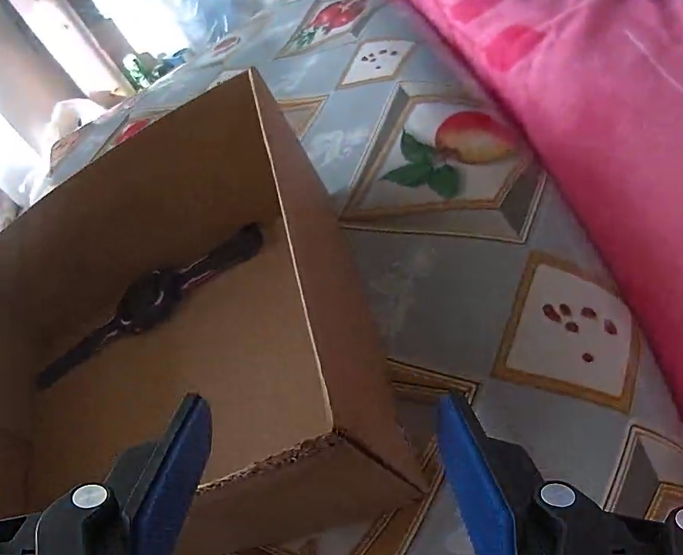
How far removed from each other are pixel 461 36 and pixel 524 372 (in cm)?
31.0

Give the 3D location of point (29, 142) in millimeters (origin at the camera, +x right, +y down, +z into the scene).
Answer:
(-1258, -557, 1568)

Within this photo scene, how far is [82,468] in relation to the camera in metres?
0.28

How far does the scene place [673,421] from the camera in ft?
0.54

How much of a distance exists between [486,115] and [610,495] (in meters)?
0.25

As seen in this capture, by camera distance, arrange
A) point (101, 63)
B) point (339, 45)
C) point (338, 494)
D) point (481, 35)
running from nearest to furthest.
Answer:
1. point (338, 494)
2. point (481, 35)
3. point (339, 45)
4. point (101, 63)

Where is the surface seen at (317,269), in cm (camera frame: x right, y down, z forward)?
(-0.9, -0.3, 18.5)

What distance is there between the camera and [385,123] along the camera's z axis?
1.104 ft

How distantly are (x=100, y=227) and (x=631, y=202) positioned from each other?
1.116 ft

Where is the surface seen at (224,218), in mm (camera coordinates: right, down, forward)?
(-82, -42, 328)

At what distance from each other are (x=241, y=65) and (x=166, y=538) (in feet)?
1.82

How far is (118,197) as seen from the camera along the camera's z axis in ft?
0.98

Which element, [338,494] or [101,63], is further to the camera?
[101,63]

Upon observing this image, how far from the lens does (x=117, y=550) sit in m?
0.06

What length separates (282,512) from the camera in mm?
171

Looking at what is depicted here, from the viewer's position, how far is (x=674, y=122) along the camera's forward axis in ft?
0.71

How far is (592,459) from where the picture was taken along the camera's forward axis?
0.545 feet

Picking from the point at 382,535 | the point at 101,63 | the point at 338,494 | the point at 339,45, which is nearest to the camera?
the point at 338,494

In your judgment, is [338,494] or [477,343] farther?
[477,343]

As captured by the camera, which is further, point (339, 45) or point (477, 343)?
point (339, 45)

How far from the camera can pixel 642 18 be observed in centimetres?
27.6

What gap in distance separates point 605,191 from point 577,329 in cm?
8.5

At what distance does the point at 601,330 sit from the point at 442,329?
0.262ft
